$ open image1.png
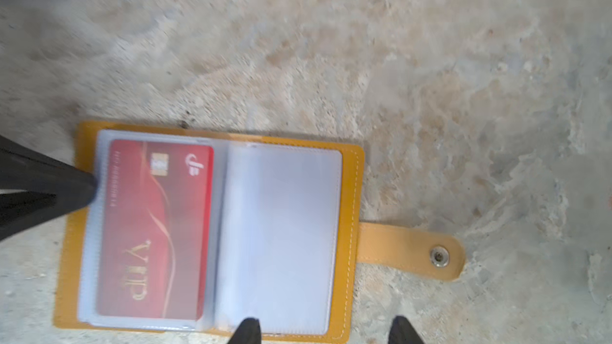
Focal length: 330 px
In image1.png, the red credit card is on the left.
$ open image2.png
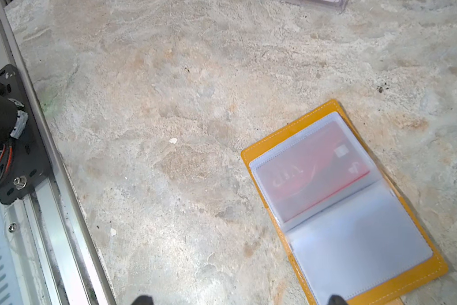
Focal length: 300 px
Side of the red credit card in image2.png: right.
